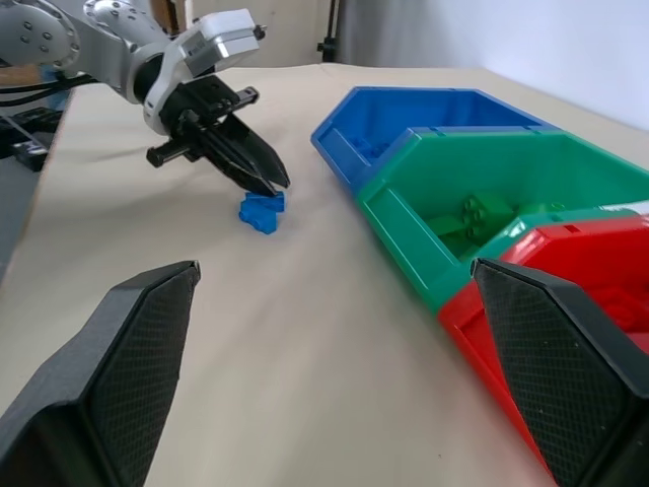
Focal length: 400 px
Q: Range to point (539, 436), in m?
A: 0.075 m.
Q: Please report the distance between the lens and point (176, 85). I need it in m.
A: 0.290 m.
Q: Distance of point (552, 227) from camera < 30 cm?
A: Yes.
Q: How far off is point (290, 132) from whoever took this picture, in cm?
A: 46.2 cm.
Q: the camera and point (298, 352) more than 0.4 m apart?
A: No.
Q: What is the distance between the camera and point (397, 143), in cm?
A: 28.8 cm.
